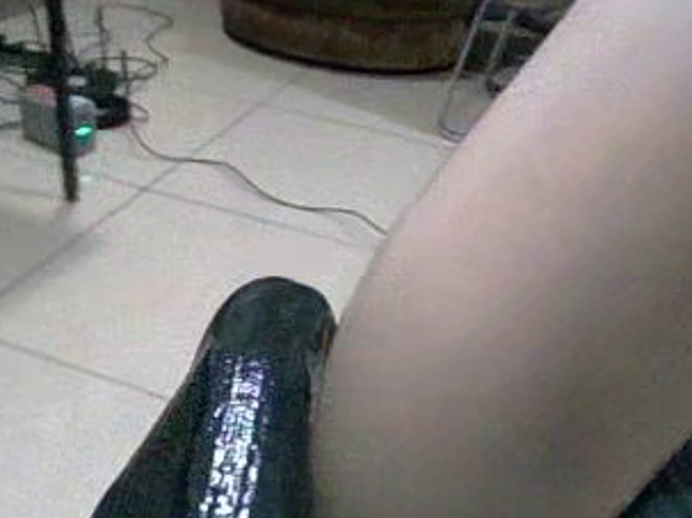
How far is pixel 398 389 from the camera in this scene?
6.2 cm

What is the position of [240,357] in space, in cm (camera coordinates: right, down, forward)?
(-0.8, 0.7, 6.9)

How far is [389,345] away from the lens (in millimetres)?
63

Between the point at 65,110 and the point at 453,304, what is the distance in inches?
58.65

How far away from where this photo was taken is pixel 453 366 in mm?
60

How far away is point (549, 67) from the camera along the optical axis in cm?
6.0

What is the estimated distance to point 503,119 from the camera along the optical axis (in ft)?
0.202

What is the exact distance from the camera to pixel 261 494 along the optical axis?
5.8cm

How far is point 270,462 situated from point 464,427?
13mm

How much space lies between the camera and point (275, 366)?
6.9cm

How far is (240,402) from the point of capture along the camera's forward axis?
65 millimetres

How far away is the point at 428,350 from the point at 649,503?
0.018 metres

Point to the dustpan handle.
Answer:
[629, 192]

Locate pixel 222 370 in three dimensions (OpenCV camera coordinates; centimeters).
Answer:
(-0.9, 0.8, 6.8)
